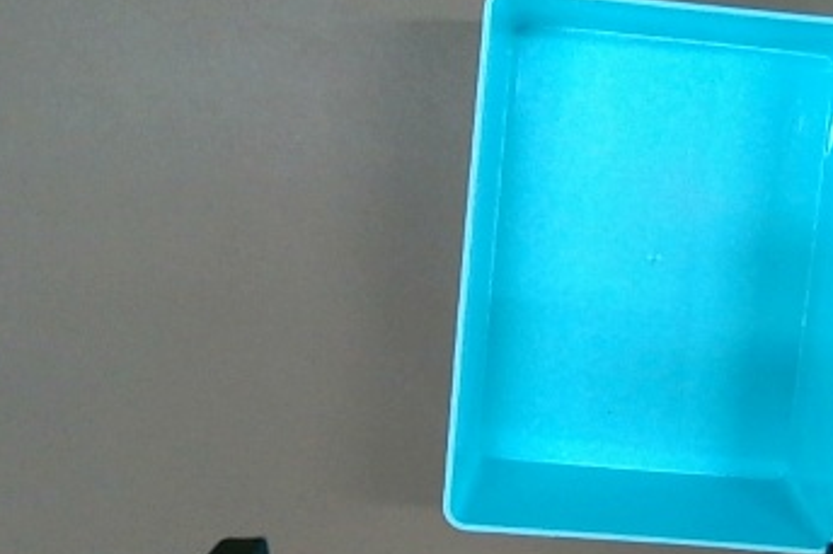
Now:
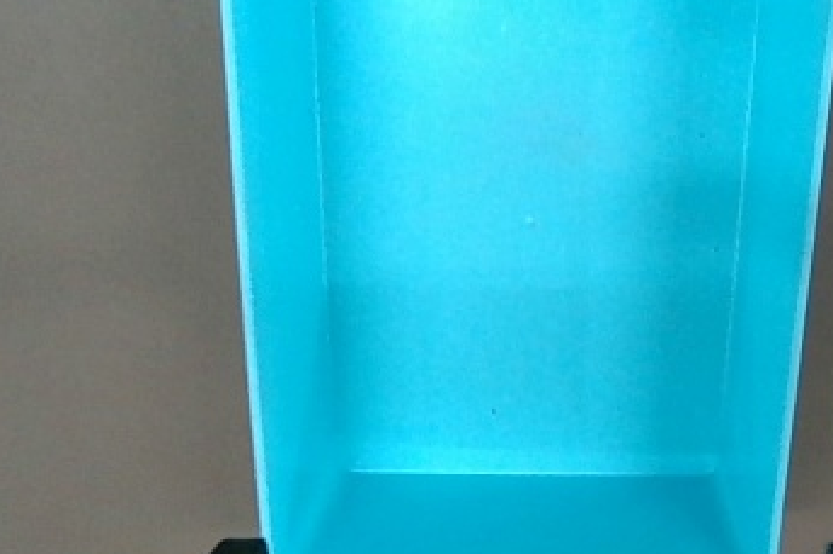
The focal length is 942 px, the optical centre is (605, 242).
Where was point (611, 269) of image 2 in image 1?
[711, 300]
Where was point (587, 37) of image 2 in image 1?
[704, 121]
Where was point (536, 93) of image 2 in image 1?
[664, 160]
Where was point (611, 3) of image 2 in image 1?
[723, 98]
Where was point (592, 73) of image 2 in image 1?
[706, 148]
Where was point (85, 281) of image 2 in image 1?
[307, 284]
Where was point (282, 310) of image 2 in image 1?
[476, 298]
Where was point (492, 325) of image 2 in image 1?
[616, 340]
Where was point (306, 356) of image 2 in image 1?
[479, 345]
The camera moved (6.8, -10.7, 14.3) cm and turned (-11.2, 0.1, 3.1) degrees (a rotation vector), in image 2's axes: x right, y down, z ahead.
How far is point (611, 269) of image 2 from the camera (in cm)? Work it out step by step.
In image 1: (711, 300)
Lens distortion: small
Corrected for the turn = (711, 300) rotated by (11.2, -0.1, -3.1) degrees = (708, 109)
Parallax in y = 109 - 269 = -160 px
Pixels from centre = 109 - 242 = -133 px
Depth = (focal length * move down - pixels from centre * move ahead) / parallax = (942 * (-10.7) - (-133) * 14.3) / (-160) = (-10079.4 - (-1901.9)) / (-160) = -8177.5 / (-160) = 51.1 cm
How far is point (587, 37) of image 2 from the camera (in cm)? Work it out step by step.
In image 1: (704, 121)
Lens distortion: small
Corrected for the turn = (704, 121) rotated by (11.2, -0.1, -3.1) degrees = (695, -79)
Parallax in y = -79 - 37 = -116 px
Pixels from centre = -79 - 242 = -321 px
Depth = (focal length * move down - pixels from centre * move ahead) / parallax = (942 * (-10.7) - (-321) * 14.3) / (-116) = (-10079.4 - (-4590.3)) / (-116) = -5489.1 / (-116) = 47.3 cm
